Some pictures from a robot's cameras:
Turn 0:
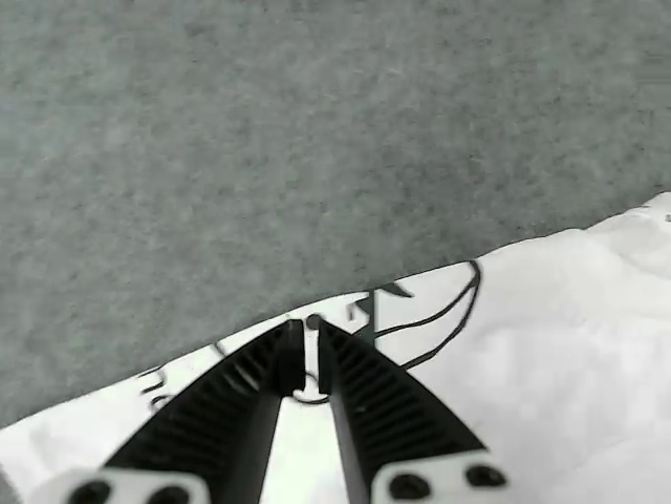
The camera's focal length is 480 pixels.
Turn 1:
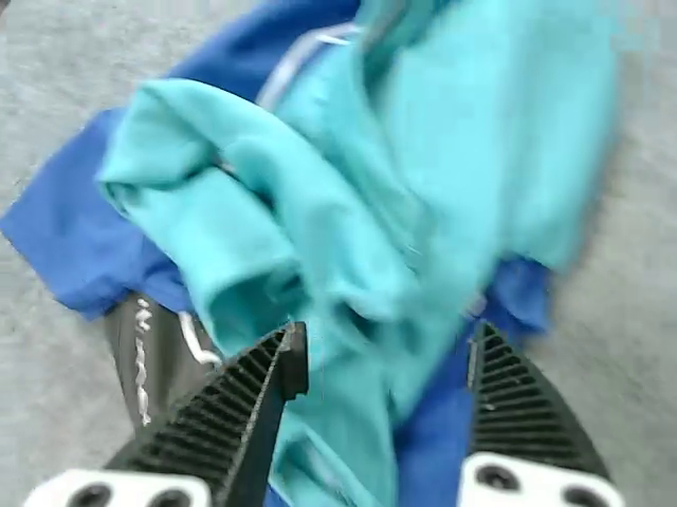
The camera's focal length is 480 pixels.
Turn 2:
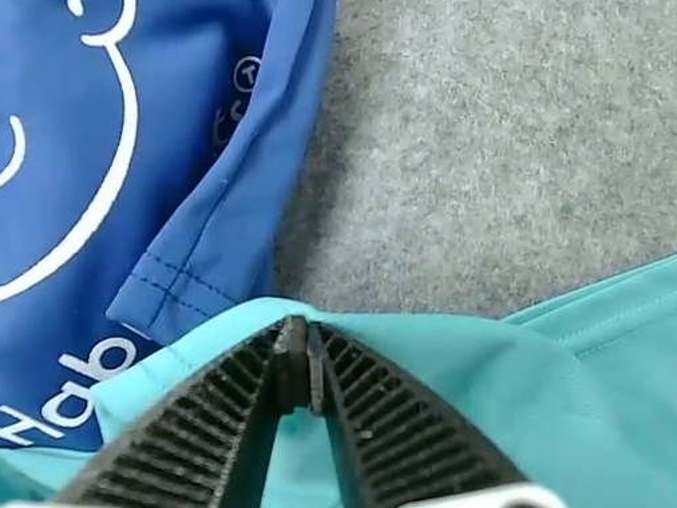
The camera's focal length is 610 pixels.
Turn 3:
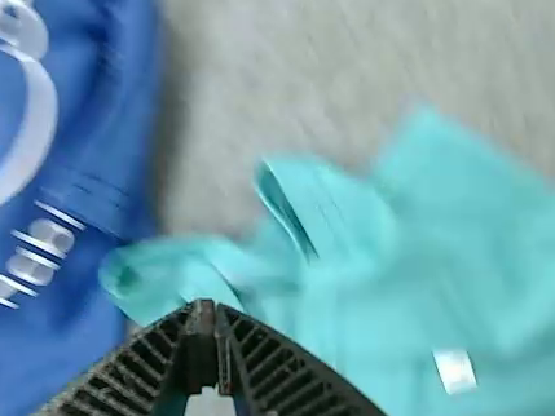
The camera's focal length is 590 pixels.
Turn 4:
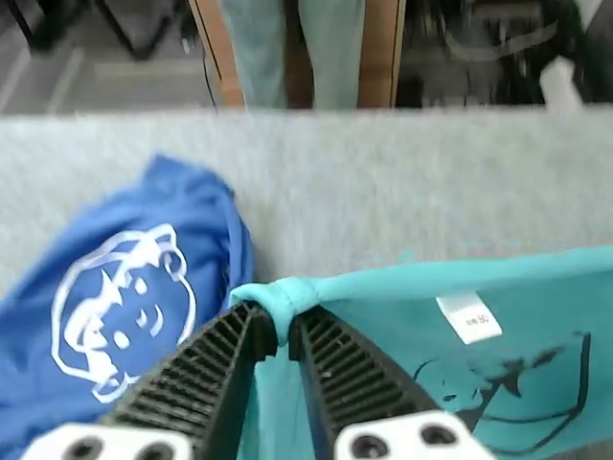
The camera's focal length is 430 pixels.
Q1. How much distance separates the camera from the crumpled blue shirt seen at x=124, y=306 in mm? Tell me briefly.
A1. About 366 mm.

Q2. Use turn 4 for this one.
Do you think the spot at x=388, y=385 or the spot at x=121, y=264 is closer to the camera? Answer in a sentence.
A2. The spot at x=388, y=385 sits closer.

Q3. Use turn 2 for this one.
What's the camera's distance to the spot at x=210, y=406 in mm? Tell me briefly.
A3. About 101 mm from the camera.

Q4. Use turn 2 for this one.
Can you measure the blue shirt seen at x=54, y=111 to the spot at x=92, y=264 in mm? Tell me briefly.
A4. Estimated: 39 mm.

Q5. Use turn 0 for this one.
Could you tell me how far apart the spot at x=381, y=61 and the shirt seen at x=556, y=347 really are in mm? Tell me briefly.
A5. Somewhere around 167 mm.

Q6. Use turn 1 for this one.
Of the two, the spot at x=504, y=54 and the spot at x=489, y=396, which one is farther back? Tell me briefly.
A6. Looks like the spot at x=504, y=54.

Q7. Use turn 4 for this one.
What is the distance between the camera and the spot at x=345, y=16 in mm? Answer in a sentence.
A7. It's 904 mm away.

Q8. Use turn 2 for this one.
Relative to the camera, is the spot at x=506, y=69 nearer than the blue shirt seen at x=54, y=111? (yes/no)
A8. no

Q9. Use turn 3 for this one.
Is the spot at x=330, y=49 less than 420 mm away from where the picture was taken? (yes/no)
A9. yes

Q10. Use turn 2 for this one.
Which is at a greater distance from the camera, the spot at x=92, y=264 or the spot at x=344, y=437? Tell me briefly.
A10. Farther: the spot at x=92, y=264

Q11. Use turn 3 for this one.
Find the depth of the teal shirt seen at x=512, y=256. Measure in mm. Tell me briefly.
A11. Estimated at 287 mm.

